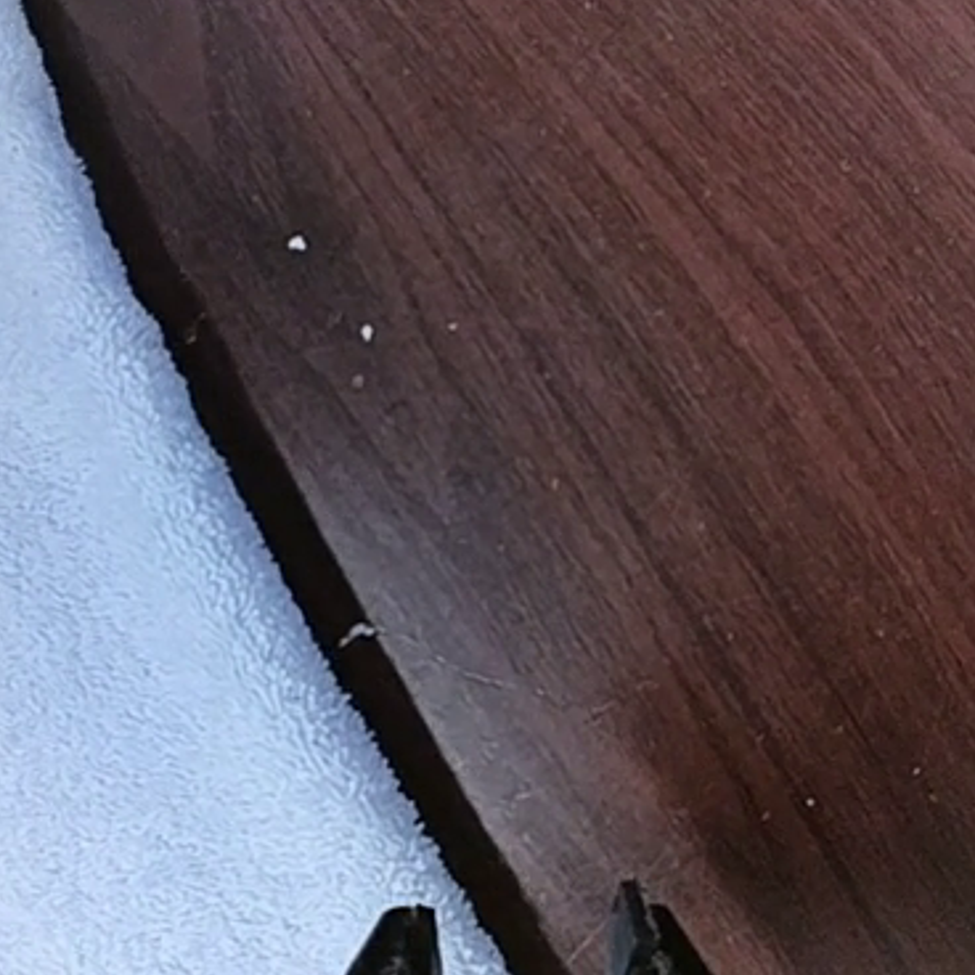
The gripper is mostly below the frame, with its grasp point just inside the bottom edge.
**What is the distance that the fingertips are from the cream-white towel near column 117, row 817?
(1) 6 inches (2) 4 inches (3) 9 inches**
2

